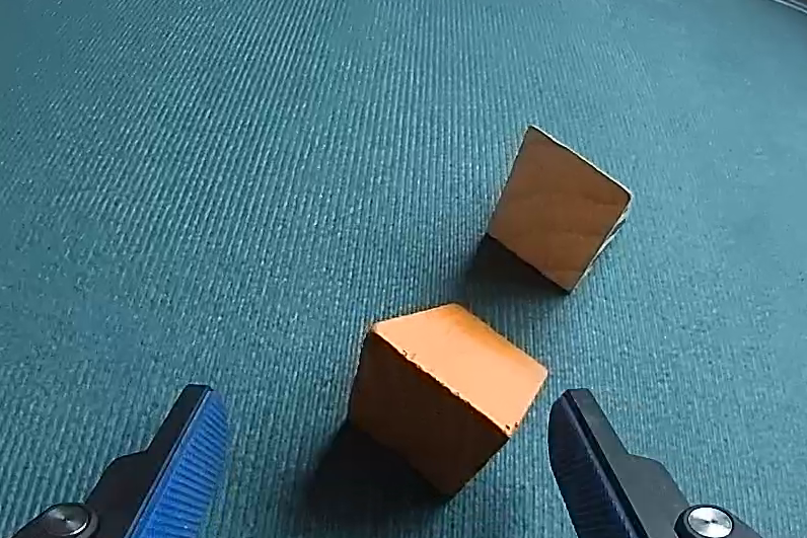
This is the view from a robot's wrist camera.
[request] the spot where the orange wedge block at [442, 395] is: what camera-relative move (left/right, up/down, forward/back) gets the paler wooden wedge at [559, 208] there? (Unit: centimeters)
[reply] 3.3 left, then 3.4 down, then 4.5 back
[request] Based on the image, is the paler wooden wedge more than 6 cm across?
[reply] no
